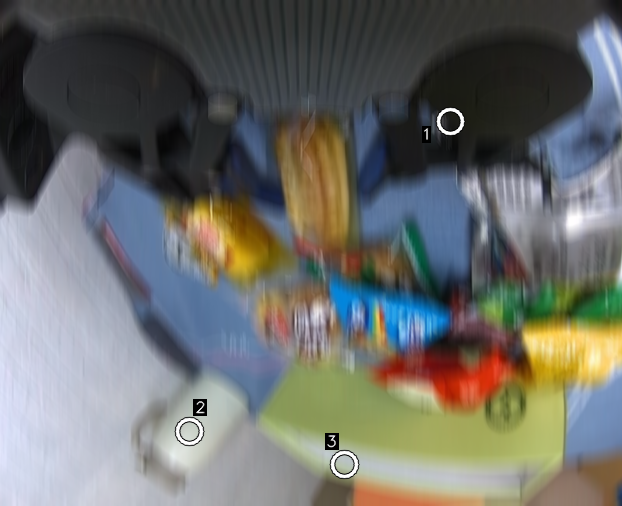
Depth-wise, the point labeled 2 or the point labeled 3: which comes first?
point labeled 3
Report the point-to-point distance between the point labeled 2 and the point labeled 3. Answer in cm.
30.5
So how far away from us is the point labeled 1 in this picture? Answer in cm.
6.0
